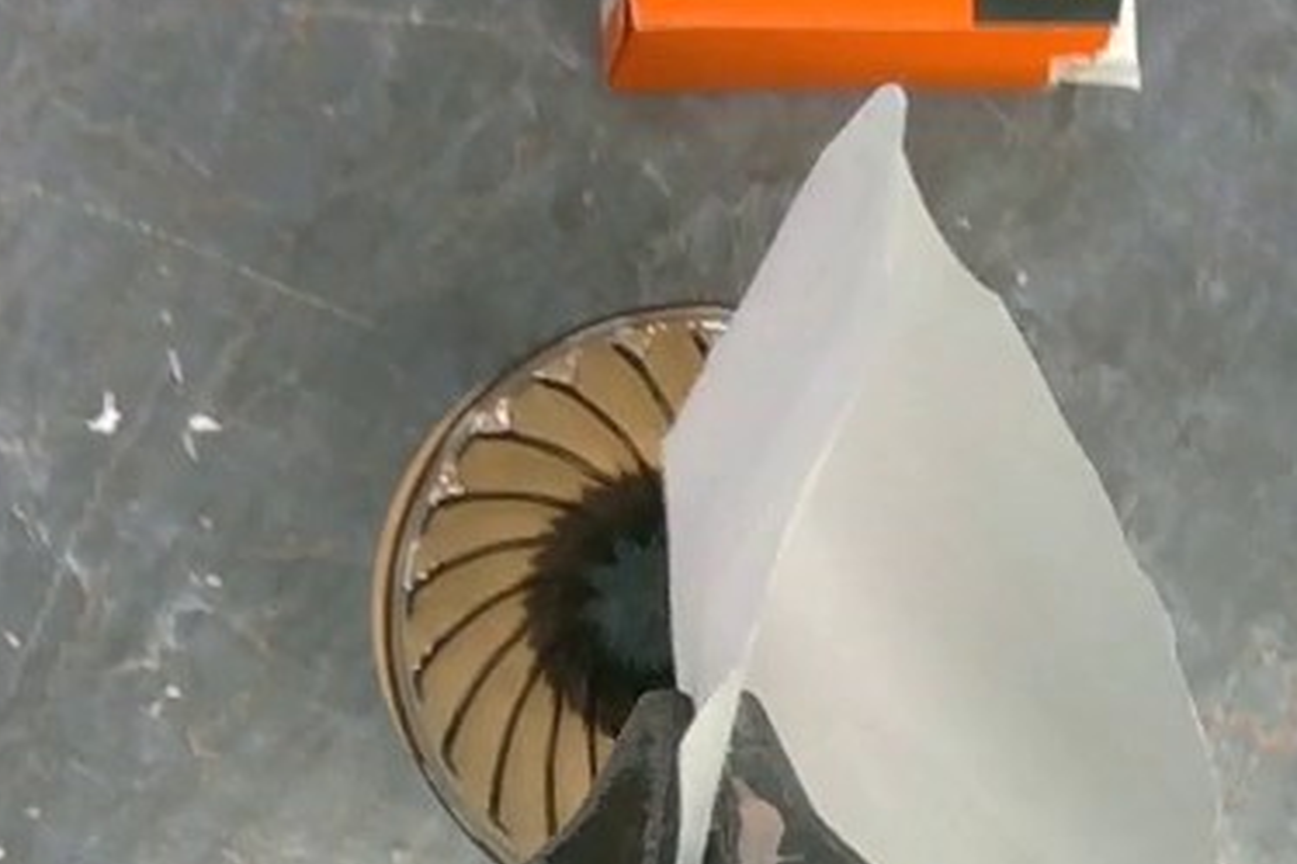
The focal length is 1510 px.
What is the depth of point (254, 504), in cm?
40.6
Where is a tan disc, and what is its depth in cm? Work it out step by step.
Location: (525, 636)
Edges: (488, 847), (567, 336)
Apparent span = √((567 - 488)² + (847 - 336)²) = 517 px
Physical span ≈ 10.6 cm
Distance = focal length × physical span / apparent span = 1510 × 10.6 / 517 = 31.0 cm
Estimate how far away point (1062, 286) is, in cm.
44.4
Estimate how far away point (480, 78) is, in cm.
41.8
